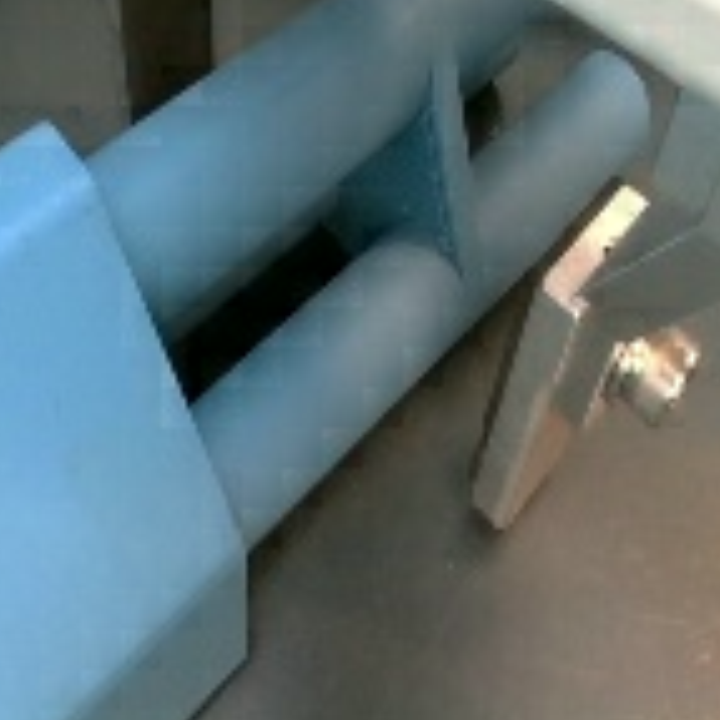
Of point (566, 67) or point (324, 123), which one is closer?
point (324, 123)

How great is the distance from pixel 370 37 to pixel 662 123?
9.5cm

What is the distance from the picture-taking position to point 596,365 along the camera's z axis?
0.387 ft

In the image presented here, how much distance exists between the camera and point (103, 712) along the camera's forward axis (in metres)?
0.090

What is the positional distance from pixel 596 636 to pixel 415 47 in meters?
0.075

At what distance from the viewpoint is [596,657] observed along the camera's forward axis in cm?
12.9

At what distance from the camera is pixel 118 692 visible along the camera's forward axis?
3.55 inches

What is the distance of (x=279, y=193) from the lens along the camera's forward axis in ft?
0.351

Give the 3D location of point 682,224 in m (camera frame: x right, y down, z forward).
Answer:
(0.040, -0.012, 0.104)

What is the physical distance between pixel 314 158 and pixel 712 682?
8.7 centimetres

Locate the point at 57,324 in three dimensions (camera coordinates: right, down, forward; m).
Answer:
(-0.033, -0.003, 0.083)

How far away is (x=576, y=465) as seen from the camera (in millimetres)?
144

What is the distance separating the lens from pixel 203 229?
0.100 m

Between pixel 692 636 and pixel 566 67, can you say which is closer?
pixel 692 636

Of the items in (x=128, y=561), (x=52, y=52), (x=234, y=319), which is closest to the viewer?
(x=128, y=561)

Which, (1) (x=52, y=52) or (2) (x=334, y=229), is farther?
(1) (x=52, y=52)

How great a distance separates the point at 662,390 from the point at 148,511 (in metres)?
0.071

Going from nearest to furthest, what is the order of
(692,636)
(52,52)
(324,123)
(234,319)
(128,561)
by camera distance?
(128,561)
(324,123)
(692,636)
(234,319)
(52,52)

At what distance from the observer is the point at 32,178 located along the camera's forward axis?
0.084 m

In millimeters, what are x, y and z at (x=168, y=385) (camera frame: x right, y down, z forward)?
(-23, 2, 91)

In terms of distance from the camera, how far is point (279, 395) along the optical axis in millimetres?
117

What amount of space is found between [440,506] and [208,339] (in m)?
0.050

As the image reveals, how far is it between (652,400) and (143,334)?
71mm
